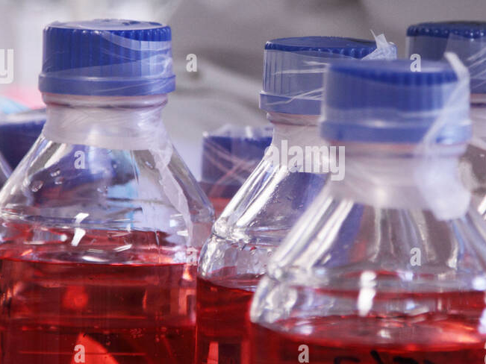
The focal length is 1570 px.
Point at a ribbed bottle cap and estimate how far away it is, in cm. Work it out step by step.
Location: (393, 102)
Endpoints: (325, 100), (469, 106)
Apparent size = √((469 - 325)² + (106 - 100)²) = 144 px
Actual size ≈ 5.0 cm
Depth = focal length × actual size / apparent size = 1570 × 5.0 / 144 = 54.5 cm
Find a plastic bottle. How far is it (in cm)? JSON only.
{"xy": [93, 275], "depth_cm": 68.3}
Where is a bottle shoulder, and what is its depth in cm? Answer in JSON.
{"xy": [390, 265], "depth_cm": 58.3}
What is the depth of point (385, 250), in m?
0.581
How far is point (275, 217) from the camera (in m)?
0.676
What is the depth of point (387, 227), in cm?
57.7
